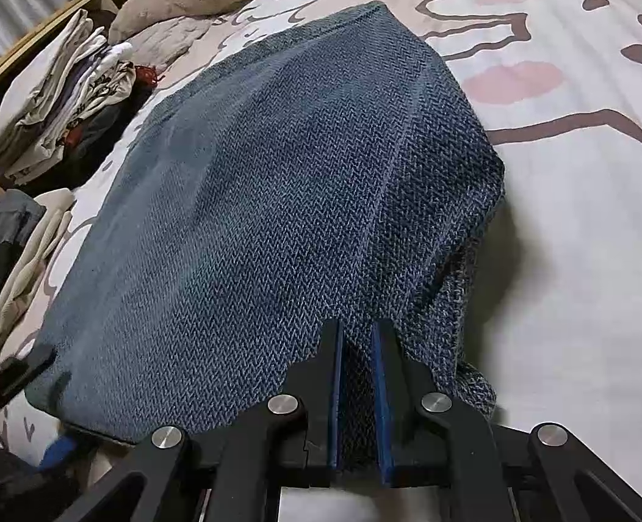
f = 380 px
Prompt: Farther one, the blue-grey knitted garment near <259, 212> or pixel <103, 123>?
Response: pixel <103, 123>

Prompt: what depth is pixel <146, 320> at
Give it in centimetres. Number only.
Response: 16.8

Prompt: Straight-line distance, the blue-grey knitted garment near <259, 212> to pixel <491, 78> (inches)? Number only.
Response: 6.0

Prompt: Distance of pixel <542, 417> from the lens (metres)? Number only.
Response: 0.091

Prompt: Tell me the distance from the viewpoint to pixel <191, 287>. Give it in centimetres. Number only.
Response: 15.5

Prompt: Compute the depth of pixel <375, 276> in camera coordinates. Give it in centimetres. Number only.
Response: 12.1

